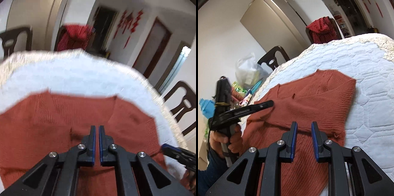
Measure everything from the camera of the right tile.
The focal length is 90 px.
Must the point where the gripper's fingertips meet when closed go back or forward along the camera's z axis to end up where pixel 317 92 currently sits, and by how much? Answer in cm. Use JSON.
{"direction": "forward", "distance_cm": 7.5}

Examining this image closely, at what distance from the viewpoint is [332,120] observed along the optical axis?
0.416 feet

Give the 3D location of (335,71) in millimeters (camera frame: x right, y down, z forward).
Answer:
(98, -68, 209)

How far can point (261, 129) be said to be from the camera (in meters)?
0.25

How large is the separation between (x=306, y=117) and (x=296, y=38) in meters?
1.09

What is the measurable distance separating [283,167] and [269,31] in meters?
1.34

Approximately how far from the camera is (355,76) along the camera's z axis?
17.1cm

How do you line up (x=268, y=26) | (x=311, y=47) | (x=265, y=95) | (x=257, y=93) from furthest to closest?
(x=268, y=26)
(x=257, y=93)
(x=311, y=47)
(x=265, y=95)

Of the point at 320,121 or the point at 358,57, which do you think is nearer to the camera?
the point at 320,121

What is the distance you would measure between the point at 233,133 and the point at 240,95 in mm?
781

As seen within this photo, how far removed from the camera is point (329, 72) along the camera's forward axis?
224 mm

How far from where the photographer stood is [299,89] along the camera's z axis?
263 mm

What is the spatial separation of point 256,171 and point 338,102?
14.3cm

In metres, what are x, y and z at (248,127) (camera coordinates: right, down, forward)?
(-0.184, 0.110, 0.308)

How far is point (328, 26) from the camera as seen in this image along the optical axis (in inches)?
26.11

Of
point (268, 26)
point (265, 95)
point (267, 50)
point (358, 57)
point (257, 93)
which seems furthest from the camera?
point (267, 50)

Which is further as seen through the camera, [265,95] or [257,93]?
[257,93]

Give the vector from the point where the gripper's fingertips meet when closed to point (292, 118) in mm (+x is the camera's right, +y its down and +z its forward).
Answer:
(-18, 0, 55)

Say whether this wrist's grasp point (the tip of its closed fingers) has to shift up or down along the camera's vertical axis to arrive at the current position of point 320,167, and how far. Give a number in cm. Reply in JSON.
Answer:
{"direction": "down", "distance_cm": 5.2}

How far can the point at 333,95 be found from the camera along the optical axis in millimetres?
156

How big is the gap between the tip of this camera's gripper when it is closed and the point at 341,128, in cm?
5.4

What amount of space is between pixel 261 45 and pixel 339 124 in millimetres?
1468

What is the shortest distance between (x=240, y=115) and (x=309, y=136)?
13.1cm

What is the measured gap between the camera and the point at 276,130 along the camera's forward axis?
0.20 metres

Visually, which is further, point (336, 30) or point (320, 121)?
point (336, 30)

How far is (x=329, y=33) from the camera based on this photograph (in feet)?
2.38

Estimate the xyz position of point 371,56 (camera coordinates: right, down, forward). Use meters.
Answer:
(0.204, -0.119, 0.173)
